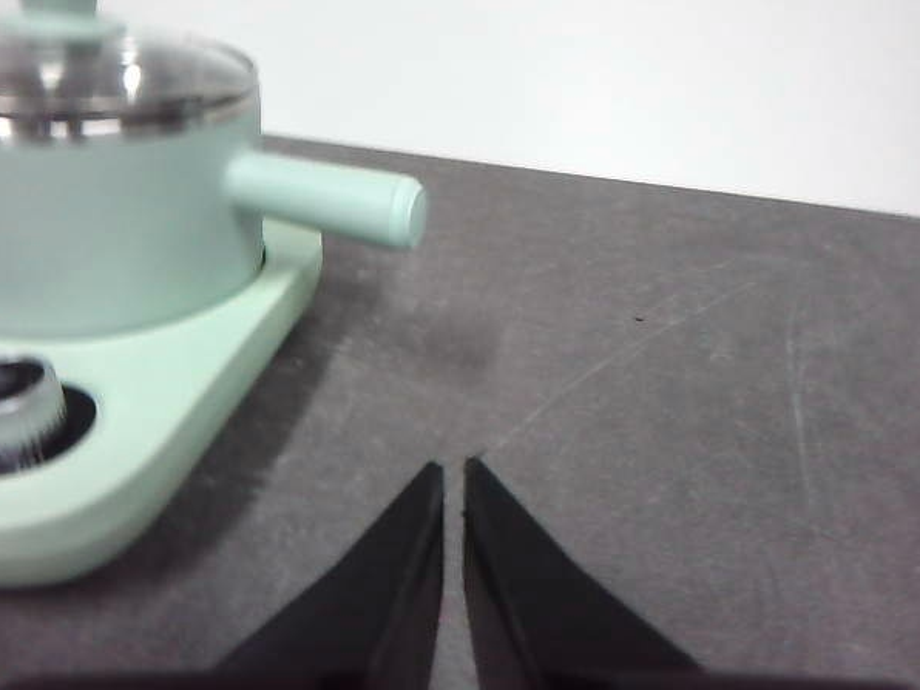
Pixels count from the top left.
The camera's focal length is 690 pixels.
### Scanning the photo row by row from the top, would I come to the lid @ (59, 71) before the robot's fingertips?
yes

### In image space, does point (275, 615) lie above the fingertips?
no

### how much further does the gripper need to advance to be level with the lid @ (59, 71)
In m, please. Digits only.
0.192

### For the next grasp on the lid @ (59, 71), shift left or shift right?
left

